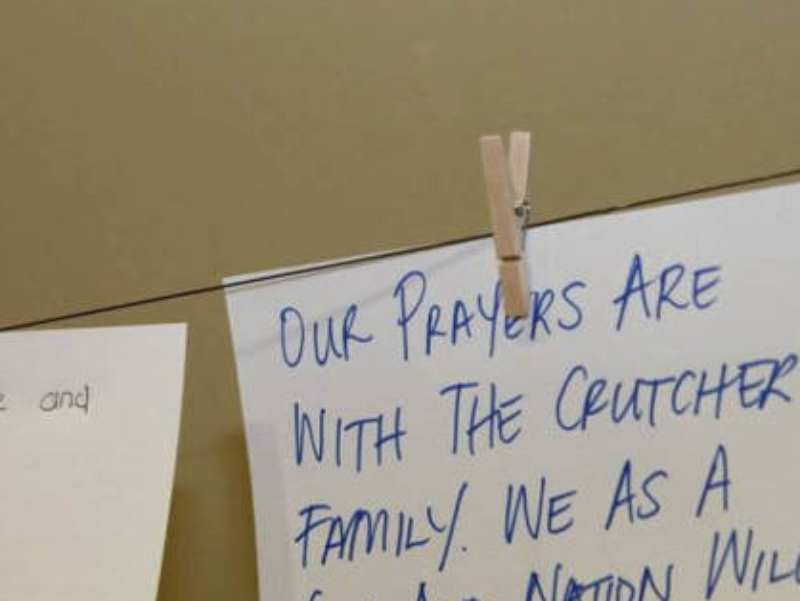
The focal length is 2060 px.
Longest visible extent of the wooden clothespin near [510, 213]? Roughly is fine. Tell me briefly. At its longest, the wooden clothespin near [510, 213] measures roughly 44 millimetres.
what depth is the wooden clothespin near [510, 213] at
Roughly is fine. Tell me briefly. The wooden clothespin near [510, 213] sits 503 millimetres from the camera.
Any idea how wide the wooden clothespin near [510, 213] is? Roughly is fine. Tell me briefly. For the wooden clothespin near [510, 213], the width is 10 millimetres.
